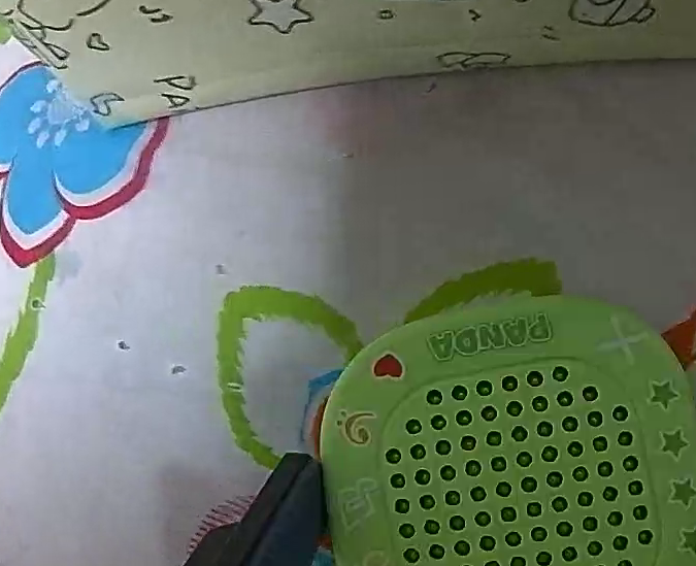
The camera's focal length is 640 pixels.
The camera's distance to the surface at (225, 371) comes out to 14.0cm.
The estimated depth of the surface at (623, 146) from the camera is 13.0cm.
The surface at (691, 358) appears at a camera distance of 11.4cm.
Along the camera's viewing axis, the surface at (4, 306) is 16.5cm out.
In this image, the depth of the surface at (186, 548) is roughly 13.3cm.
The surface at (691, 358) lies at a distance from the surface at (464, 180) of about 6.2cm.
